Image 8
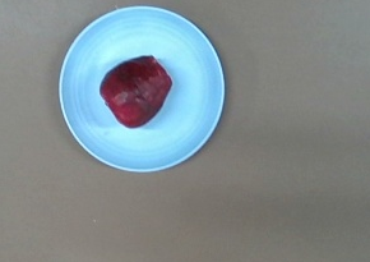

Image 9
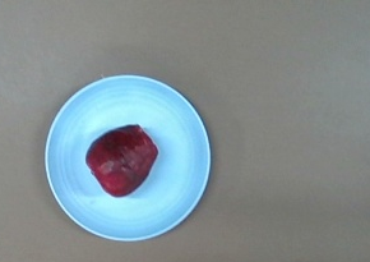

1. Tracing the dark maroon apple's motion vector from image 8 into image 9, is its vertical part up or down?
Down.
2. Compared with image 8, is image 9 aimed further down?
No.
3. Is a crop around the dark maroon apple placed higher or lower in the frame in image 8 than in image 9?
Higher.
